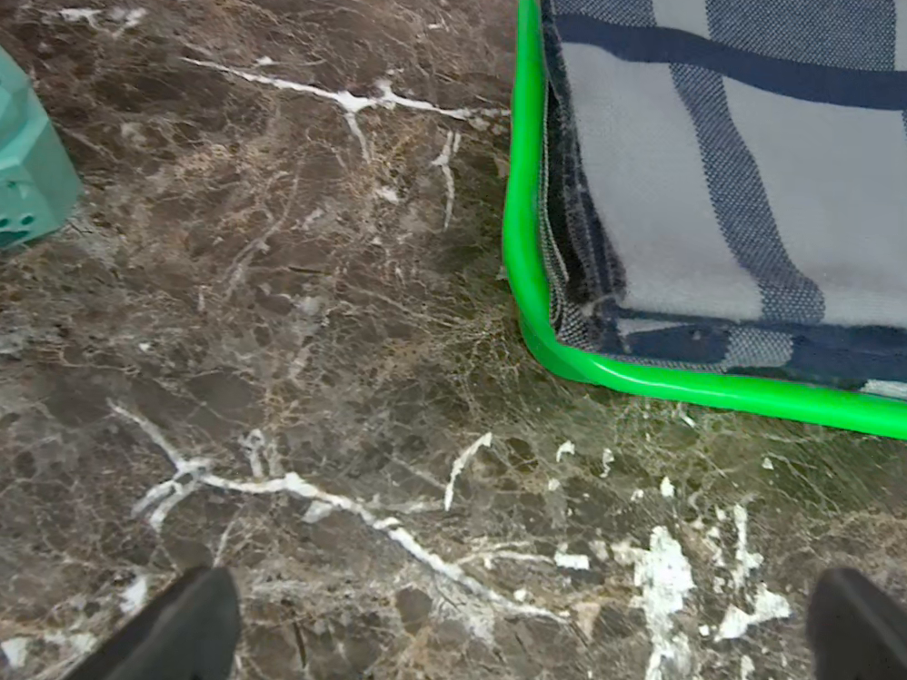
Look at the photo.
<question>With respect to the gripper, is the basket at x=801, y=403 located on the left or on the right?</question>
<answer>I'd say right.</answer>
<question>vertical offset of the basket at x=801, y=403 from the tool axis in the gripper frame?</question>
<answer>You'd move 9.4 cm down.</answer>
